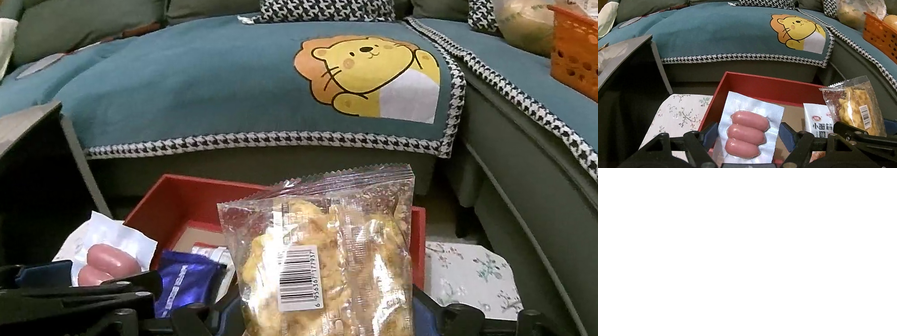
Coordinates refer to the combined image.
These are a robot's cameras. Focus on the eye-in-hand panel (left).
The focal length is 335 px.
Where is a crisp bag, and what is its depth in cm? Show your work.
Pixel: (325, 283)
Edge pixels: (239, 284), (411, 273)
Size in pixels = sqrt((411 - 239)^2 + (284 - 273)^2) = 172 px
True size: about 6.6 cm
Depth = focal length * true size / size in pixels = 335 * 6.6 / 172 = 12.9 cm
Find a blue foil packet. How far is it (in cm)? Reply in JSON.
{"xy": [184, 285], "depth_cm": 28.4}
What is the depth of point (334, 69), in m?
0.46
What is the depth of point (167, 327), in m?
0.08
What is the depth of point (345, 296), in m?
0.12
